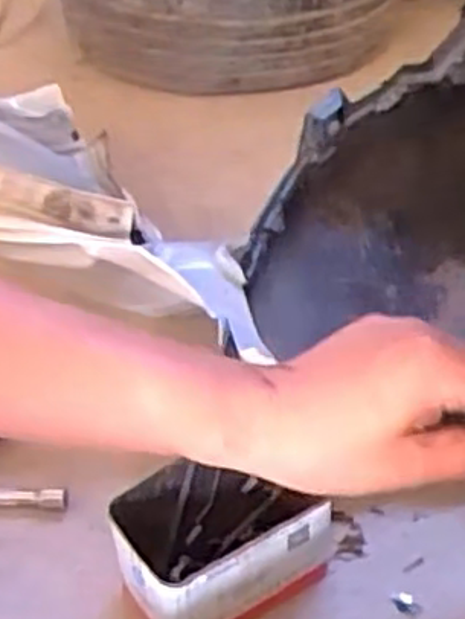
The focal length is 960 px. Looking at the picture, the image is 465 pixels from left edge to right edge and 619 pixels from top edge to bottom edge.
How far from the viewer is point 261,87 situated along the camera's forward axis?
1.581 metres

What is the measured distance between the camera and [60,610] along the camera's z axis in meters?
0.825

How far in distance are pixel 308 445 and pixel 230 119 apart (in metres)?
1.202

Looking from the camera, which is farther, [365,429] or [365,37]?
[365,37]

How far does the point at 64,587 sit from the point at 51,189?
0.368 metres

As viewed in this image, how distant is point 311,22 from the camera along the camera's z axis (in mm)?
1513

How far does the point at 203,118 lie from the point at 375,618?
951mm

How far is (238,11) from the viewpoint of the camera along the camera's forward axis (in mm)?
1494

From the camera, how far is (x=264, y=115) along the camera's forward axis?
1526 mm

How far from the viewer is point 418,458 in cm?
38.7

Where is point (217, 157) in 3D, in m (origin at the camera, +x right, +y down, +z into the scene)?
(-0.022, -0.224, 1.452)

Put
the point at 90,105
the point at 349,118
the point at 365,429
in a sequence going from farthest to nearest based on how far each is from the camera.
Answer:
the point at 90,105, the point at 349,118, the point at 365,429

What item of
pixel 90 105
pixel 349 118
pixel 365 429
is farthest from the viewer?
pixel 90 105

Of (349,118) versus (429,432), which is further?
(349,118)

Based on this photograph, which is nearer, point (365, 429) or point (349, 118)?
point (365, 429)

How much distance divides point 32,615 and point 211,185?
759 mm

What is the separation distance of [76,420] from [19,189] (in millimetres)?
548

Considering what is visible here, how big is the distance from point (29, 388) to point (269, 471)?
11.0 cm

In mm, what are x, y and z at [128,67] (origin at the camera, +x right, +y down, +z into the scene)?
(-166, -386, 1582)

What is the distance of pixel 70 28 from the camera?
5.375 ft

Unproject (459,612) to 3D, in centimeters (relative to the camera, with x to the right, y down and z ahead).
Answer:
(19.7, 26.2, 80.9)

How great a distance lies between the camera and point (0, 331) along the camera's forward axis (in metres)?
0.420

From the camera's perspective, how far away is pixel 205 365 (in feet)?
1.352
